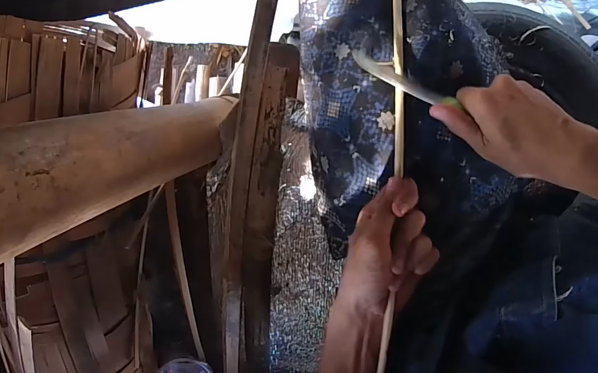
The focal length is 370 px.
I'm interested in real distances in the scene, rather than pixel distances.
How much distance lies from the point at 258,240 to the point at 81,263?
0.242 meters

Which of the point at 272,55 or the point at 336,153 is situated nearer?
the point at 336,153

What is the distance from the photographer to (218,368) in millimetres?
610

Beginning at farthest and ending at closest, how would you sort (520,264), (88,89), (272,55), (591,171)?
(272,55)
(88,89)
(520,264)
(591,171)

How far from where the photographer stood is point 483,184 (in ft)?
0.993

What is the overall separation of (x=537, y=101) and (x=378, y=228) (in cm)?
16.5

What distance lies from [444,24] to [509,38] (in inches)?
13.67

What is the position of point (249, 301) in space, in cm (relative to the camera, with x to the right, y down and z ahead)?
(-7.8, 17.6, 54.2)

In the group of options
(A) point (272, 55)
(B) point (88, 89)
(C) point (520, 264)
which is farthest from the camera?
(A) point (272, 55)

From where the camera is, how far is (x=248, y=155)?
47.8 centimetres

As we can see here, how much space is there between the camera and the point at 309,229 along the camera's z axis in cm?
50.3

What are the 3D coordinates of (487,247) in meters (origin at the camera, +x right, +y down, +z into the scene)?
(0.175, 0.066, 0.319)

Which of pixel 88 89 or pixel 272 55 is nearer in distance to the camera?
pixel 88 89

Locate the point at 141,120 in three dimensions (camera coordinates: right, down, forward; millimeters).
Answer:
(-142, -51, 306)

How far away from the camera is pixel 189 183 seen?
556 millimetres

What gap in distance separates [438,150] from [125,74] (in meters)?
0.378

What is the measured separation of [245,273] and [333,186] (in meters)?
0.239

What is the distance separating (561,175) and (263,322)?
1.511 ft

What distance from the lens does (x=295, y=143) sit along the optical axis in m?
0.475

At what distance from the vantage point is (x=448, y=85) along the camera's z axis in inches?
12.01

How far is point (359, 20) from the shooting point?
1.083ft

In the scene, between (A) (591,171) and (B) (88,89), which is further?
(B) (88,89)

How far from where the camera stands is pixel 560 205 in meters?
0.377
